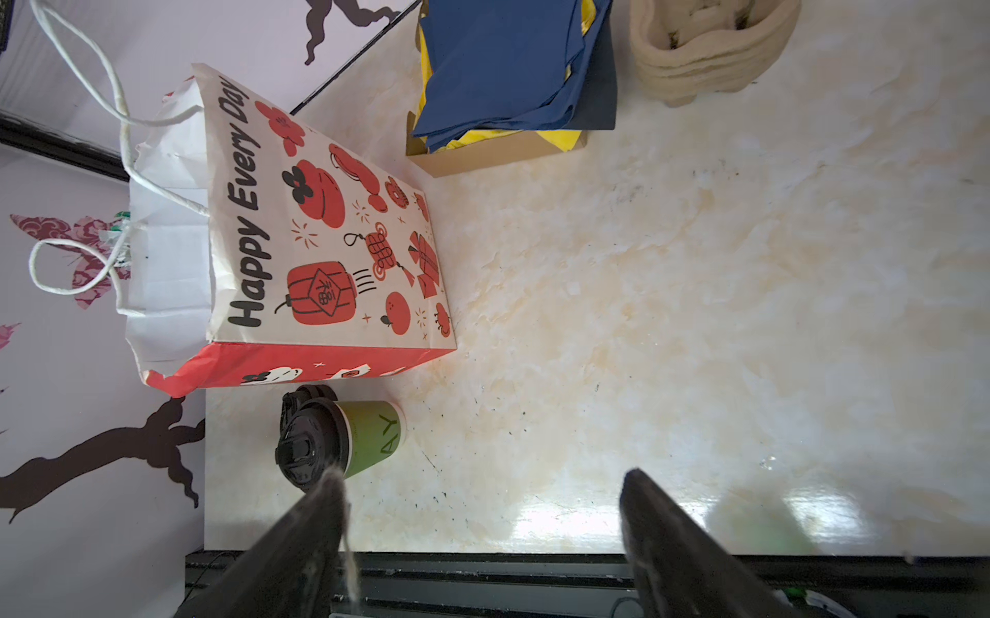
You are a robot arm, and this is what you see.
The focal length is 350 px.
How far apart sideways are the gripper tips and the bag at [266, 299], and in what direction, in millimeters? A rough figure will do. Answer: 131 mm to the left.
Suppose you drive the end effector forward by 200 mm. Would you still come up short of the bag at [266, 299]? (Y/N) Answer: N.
